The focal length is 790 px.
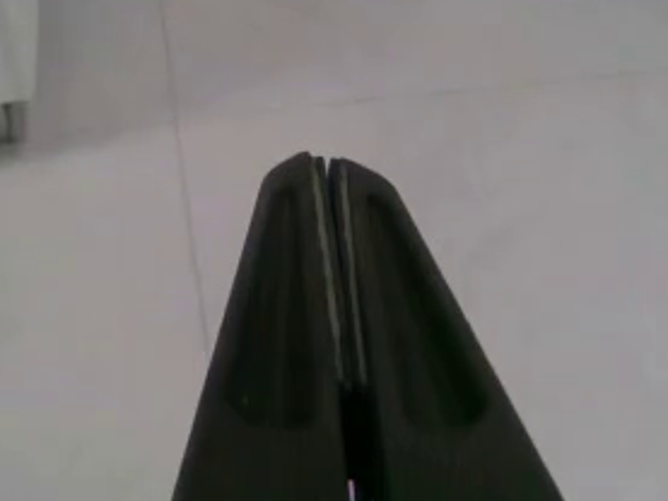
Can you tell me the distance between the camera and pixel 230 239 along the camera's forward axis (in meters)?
0.89

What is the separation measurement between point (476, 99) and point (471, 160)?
107 mm

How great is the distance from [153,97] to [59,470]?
50.2 centimetres

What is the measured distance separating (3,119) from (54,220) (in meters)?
0.16

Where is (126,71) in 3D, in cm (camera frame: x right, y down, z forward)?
(-28.6, -24.6, 104.2)

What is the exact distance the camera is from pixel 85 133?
0.97m

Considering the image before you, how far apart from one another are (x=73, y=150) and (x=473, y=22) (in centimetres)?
59.5

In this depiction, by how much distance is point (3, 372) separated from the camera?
0.77 meters

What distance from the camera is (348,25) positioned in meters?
1.12

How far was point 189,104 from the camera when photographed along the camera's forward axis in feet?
3.32

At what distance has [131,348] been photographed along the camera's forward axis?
80.0 cm

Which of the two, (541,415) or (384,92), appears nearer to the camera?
(541,415)

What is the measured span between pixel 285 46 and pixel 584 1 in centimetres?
46.1

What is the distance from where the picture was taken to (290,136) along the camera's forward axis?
98.1cm

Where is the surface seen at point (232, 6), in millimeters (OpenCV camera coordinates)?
(-152, -362, 1133)

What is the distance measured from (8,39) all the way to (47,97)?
8.43 inches

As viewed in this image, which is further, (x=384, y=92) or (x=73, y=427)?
(x=384, y=92)

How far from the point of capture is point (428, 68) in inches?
42.43

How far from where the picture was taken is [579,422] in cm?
79.4

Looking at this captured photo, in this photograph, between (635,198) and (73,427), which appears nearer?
(73,427)

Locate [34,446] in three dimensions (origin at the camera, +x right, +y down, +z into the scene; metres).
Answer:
(-0.286, 0.187, 0.734)
